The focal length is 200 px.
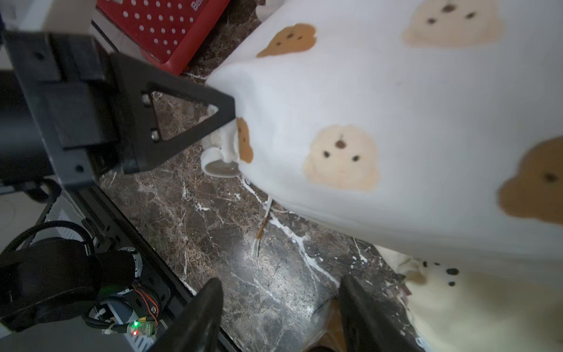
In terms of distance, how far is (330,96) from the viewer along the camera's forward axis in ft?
0.362

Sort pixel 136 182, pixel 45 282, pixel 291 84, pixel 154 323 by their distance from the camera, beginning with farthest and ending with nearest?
pixel 136 182 > pixel 154 323 > pixel 45 282 > pixel 291 84

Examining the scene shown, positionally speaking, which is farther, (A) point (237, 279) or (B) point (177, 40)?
(B) point (177, 40)

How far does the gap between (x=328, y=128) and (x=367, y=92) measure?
1.01 inches

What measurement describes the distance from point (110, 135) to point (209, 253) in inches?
9.77

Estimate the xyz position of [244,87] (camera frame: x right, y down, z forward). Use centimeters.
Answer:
(-2.5, -6.0, 14.4)

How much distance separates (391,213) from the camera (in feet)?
0.341

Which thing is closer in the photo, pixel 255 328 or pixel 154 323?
pixel 255 328

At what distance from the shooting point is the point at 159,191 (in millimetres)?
371

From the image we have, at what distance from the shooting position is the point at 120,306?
343 millimetres

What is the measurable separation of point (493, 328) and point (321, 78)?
221 millimetres

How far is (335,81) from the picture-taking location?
0.110 meters

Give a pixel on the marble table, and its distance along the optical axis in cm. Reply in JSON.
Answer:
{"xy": [244, 259], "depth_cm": 29.5}

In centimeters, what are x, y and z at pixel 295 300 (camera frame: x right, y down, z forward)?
(2.1, 15.6, 26.3)

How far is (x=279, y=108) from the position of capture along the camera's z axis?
123 millimetres

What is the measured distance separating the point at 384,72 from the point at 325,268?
22.7 centimetres

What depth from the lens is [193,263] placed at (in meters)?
0.320

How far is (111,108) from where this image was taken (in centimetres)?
11.6
